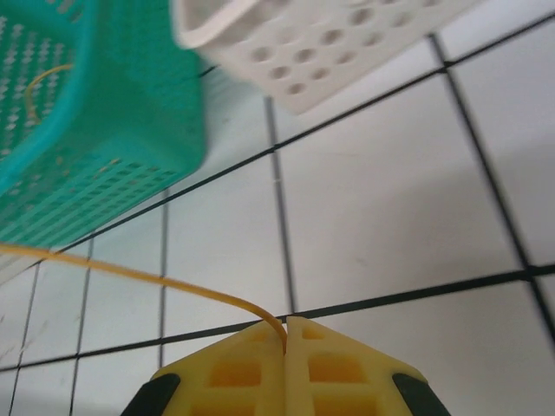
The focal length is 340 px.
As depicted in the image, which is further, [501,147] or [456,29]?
[456,29]

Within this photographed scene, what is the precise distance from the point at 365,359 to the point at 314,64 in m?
0.144

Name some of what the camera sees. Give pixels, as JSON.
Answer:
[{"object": "yellow-tan cable", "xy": [129, 270]}]

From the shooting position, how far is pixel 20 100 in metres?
0.356

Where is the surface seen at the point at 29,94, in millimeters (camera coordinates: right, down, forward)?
(-267, -127, 365)

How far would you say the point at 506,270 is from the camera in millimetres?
126

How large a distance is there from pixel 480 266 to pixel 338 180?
76 mm

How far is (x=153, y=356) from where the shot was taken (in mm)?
217

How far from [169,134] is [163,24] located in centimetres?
8.6

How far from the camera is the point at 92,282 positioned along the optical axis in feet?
0.931

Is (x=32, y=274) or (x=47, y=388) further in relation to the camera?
(x=32, y=274)

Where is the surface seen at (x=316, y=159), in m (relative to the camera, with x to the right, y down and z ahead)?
(0.022, -0.029, 0.190)

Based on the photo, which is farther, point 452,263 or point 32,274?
point 32,274

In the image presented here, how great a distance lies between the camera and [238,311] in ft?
0.623

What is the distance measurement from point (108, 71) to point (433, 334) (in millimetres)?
179

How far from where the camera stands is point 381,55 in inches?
6.90

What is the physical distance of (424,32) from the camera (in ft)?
0.553

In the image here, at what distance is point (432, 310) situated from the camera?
0.445 ft
